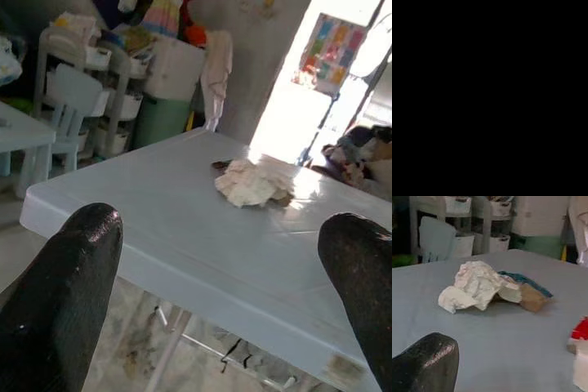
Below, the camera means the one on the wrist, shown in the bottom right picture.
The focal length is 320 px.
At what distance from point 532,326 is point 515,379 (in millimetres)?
147

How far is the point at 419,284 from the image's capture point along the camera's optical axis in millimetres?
566

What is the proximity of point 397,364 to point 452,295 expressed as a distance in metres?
0.382

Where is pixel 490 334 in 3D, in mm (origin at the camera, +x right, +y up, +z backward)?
(1, -51, -410)

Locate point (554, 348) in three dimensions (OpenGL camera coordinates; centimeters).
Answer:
(8.0, -6.7, -39.0)

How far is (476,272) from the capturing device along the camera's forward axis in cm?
48.2

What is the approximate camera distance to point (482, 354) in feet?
1.173

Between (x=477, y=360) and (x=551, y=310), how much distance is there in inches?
8.52

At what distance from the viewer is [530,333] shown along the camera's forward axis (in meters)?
0.427

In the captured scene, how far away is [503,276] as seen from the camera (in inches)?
19.03

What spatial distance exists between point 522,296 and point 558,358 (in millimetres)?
149

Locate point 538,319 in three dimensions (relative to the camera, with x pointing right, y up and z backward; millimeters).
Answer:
(72, -39, -477)

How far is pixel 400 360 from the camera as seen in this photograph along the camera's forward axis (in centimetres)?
8.0

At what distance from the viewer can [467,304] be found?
450 mm

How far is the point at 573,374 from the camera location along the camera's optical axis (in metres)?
0.333

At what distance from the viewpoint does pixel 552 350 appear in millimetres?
387
